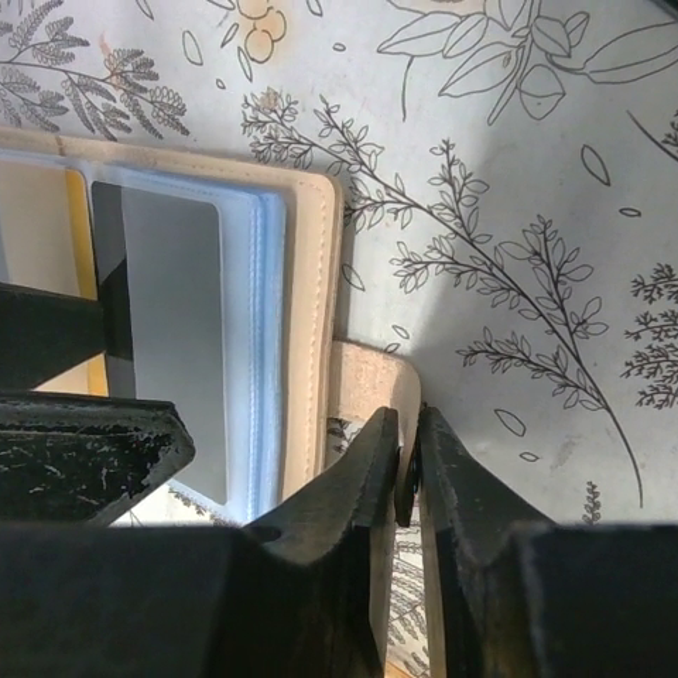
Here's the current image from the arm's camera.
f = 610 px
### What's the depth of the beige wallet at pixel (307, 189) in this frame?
14.3 cm

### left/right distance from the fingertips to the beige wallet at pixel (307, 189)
left: 2.4 cm

